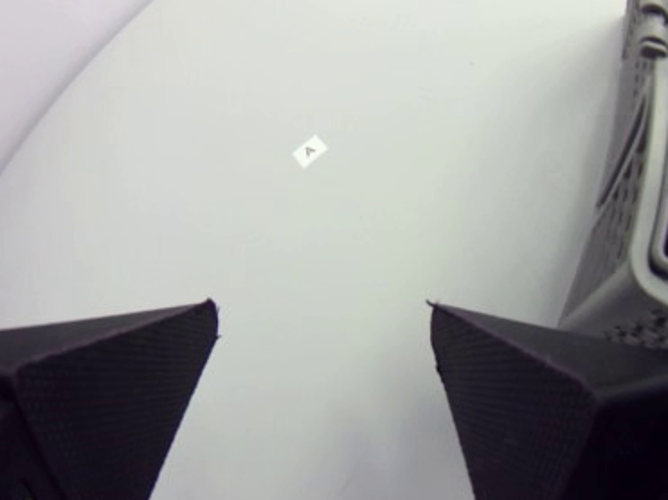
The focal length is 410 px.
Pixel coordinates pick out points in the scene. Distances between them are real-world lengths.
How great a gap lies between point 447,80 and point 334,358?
16.4cm

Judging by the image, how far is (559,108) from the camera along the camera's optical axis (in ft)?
0.60

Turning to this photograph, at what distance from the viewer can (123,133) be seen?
1.050ft

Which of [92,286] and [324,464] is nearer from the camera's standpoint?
[324,464]

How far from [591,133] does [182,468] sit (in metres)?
0.29

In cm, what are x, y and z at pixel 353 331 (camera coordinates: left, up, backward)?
(-0.9, -3.9, -19.0)

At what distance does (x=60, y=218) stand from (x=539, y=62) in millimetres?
407

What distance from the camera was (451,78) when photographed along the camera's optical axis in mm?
212

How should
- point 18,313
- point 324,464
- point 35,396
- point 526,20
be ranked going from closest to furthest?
point 35,396 < point 324,464 < point 526,20 < point 18,313

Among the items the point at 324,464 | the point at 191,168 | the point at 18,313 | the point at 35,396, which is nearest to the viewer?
the point at 35,396

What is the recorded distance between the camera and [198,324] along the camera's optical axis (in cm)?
9.8

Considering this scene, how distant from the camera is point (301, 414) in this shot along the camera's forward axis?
0.19m

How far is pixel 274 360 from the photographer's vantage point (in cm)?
20.1

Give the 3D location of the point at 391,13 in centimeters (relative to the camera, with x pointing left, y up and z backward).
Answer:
(-4.0, 16.2, -24.5)

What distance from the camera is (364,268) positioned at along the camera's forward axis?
0.20 meters

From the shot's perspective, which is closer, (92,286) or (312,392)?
(312,392)

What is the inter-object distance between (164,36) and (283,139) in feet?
0.77

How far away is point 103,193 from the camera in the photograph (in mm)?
304

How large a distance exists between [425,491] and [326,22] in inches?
11.78

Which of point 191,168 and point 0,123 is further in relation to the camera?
point 0,123

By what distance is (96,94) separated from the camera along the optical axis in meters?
0.37

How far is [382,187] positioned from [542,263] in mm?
89

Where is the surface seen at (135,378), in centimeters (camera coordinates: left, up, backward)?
(3.7, -2.5, -6.8)
